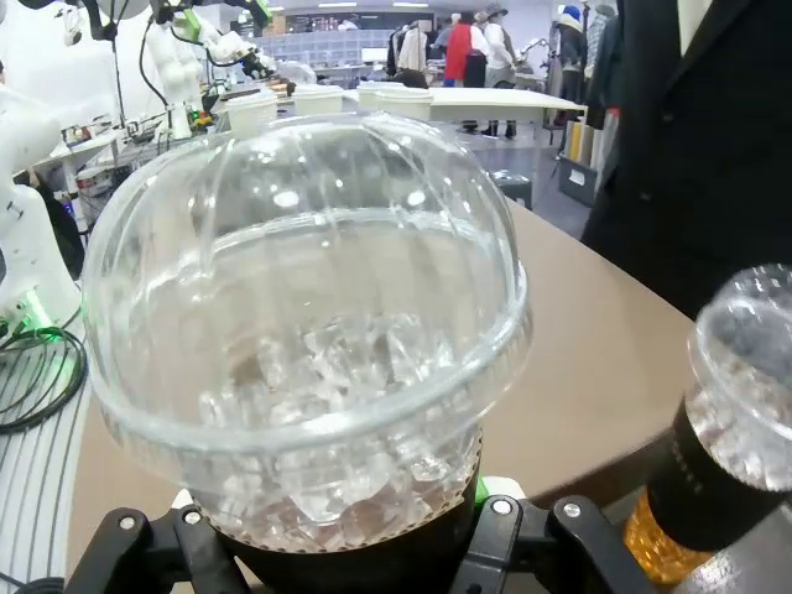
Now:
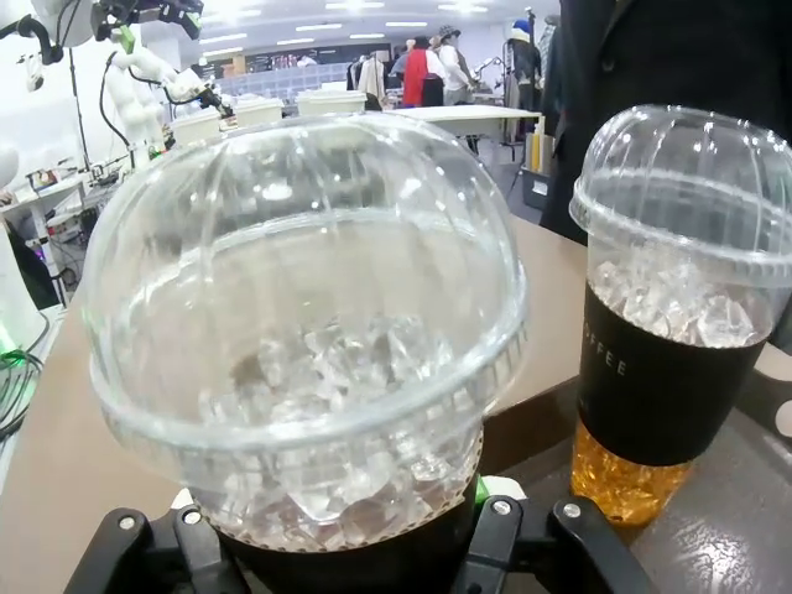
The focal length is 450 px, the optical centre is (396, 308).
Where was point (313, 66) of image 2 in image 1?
[354, 30]
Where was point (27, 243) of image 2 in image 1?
[56, 195]
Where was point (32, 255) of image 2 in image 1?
[62, 211]
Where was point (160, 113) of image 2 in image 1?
[199, 71]
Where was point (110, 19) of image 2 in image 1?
[173, 1]
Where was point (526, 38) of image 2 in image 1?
[576, 26]
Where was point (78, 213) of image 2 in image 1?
[110, 167]
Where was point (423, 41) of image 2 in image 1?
[469, 16]
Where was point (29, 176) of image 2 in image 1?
[63, 131]
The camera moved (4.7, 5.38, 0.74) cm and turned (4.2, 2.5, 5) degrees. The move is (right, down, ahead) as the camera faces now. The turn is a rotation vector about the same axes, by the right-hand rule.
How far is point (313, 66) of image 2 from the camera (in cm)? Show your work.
Match in image 1: (354, 30)
Lens distortion: too large to triangulate
Depth by eye ≈ 564.0 cm
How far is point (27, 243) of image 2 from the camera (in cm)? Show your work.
Match in image 1: (56, 195)
Lens distortion: too large to triangulate
Depth by eye ≈ 208.4 cm
